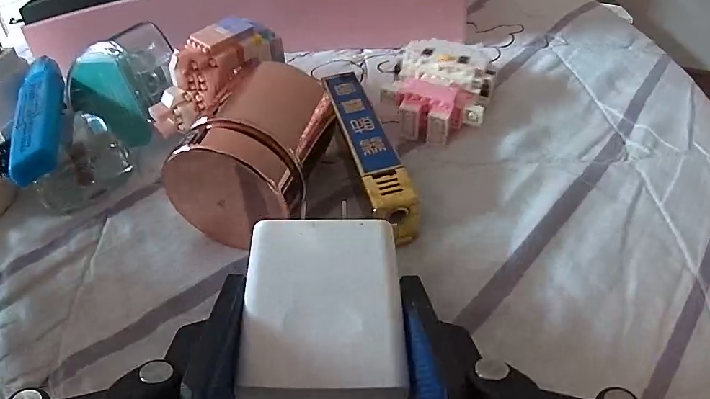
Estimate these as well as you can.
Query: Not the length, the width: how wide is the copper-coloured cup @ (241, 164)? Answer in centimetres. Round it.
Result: 4 cm
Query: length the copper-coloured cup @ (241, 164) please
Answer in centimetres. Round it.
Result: 6 cm
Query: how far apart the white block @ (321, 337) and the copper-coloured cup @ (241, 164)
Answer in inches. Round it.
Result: 2 in
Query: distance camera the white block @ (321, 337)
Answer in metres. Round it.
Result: 0.09 m
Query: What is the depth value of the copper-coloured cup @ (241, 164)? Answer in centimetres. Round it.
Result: 12 cm
